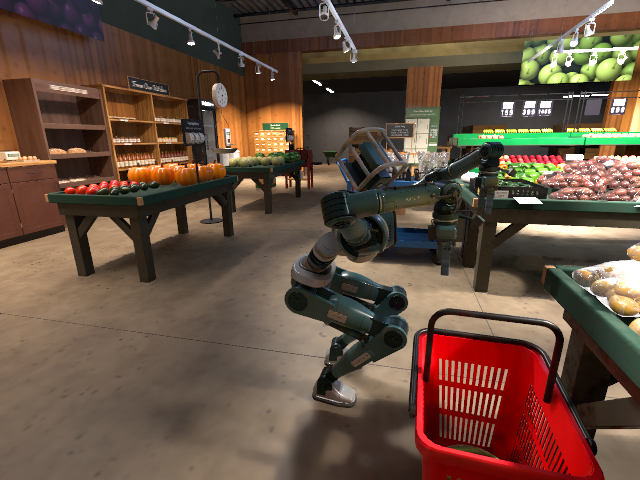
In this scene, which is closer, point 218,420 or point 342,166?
point 342,166

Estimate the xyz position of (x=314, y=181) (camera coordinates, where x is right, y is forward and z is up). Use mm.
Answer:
(-151, 9374, 1609)

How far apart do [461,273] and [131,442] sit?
257.1 centimetres

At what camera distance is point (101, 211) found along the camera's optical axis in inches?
105.17

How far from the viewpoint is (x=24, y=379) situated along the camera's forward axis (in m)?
1.67

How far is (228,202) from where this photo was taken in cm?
399.4

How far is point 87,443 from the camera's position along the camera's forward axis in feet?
4.32

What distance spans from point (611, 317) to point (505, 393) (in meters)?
0.51

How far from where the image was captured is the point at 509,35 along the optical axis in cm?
846.4

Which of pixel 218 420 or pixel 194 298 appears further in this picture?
pixel 194 298

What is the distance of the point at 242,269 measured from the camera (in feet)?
10.05

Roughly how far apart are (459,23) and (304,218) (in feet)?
24.26

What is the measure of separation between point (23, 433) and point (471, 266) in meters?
3.09

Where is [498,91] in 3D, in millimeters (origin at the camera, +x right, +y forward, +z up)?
(7322, 13980, 6091)

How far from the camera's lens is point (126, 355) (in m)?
1.85

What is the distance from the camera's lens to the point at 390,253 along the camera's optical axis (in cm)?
345.2

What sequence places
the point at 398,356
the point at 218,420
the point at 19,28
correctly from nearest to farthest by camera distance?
the point at 218,420 < the point at 398,356 < the point at 19,28

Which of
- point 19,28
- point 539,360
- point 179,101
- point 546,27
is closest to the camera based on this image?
point 539,360

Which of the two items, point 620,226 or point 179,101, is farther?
point 179,101

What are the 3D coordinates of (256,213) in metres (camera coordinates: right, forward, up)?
(-1.003, 5.383, 0.419)

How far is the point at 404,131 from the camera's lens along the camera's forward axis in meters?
8.22

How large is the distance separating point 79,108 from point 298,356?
547.0 cm

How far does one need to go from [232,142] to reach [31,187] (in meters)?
6.36
